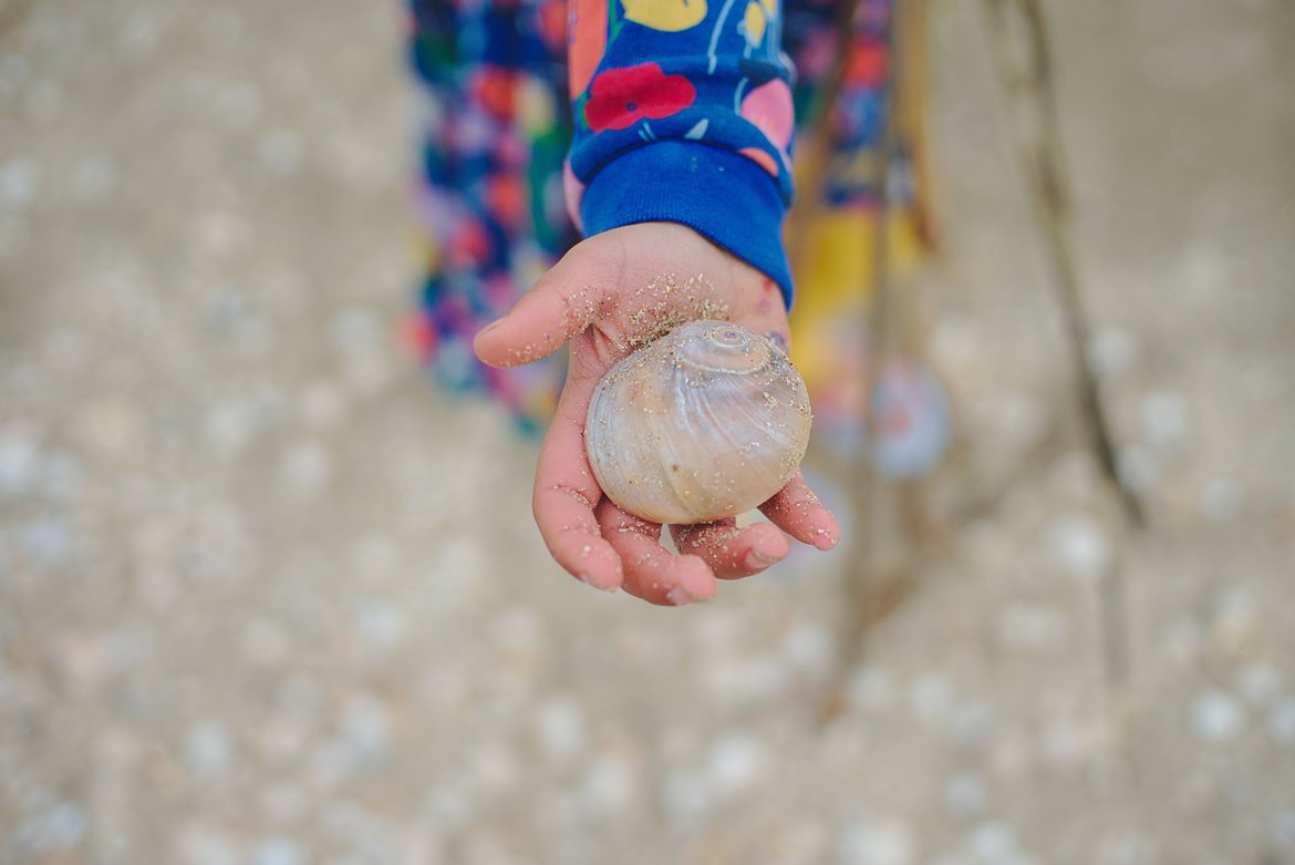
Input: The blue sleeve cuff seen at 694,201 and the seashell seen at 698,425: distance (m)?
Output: Roughly 0.066 meters
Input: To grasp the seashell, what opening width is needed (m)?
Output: Roughly 0.062 meters
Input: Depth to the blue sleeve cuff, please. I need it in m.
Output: Roughly 0.347 meters
